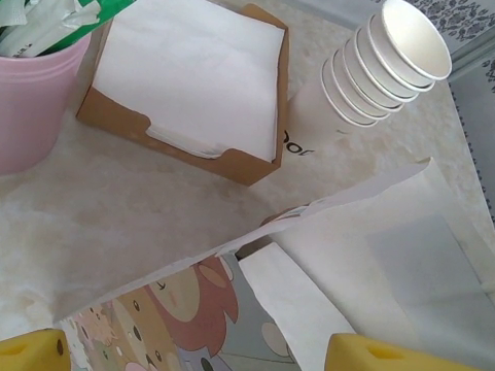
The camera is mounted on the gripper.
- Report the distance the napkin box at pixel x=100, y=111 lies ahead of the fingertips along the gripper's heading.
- 302 millimetres from the fingertips.
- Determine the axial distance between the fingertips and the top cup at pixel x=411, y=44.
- Close to 347 millimetres.
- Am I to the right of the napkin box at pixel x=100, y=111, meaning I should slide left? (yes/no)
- yes
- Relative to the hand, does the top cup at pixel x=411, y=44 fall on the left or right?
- That's right.
